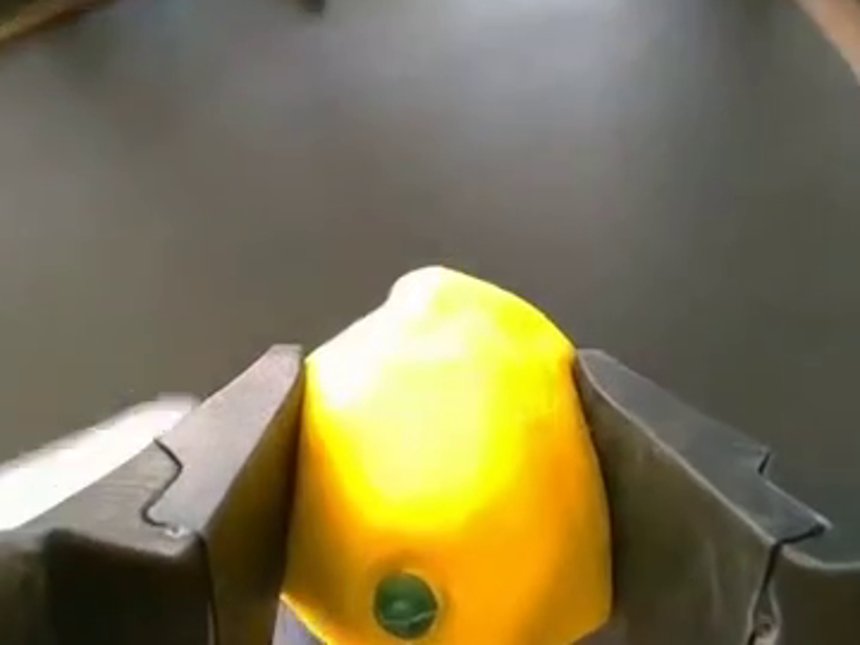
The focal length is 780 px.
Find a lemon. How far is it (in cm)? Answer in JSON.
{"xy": [450, 550], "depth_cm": 7.9}
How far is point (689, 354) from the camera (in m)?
0.235
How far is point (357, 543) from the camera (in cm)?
8.2
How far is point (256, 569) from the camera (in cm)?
7.9
